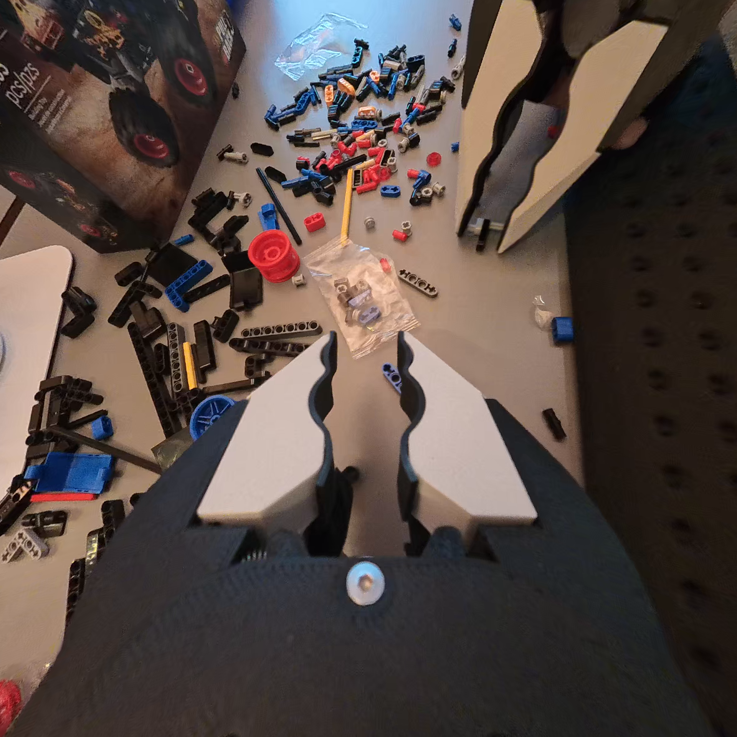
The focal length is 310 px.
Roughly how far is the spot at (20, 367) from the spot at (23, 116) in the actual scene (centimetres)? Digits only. 17.6
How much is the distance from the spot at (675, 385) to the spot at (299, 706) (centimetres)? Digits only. 18.6
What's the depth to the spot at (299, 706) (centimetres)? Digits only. 3.8
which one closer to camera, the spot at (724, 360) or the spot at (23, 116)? spot at (724, 360)
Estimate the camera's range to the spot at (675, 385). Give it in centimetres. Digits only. 14.3
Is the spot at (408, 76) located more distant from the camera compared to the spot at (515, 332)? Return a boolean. True
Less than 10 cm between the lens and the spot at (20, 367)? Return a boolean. False
